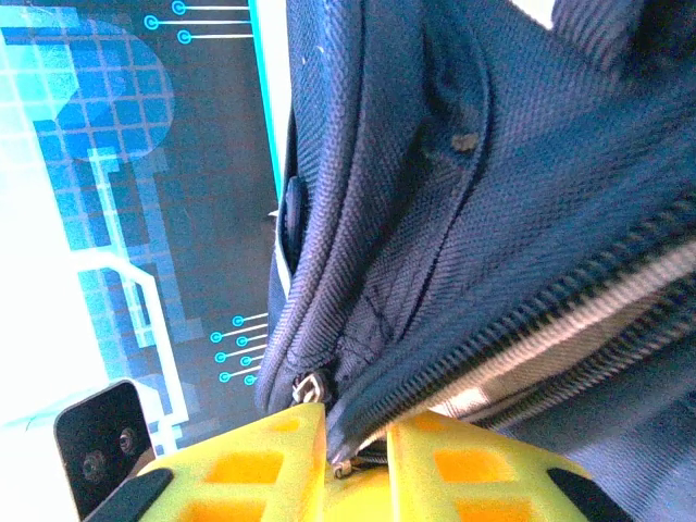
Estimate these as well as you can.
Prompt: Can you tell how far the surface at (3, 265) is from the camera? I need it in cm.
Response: 56

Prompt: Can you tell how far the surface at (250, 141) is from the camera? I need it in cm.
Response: 65

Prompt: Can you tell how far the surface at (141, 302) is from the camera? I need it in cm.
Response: 64

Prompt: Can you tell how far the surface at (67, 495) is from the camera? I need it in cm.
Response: 13

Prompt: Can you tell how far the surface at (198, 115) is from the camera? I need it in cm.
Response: 62

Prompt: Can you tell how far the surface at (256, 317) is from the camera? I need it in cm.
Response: 71

